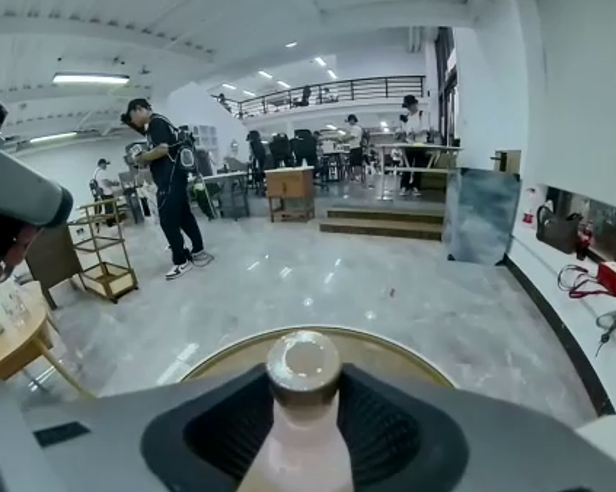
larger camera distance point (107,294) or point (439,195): point (439,195)
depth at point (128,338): 1.06 meters
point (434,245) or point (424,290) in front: point (424,290)
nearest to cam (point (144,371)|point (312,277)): point (144,371)
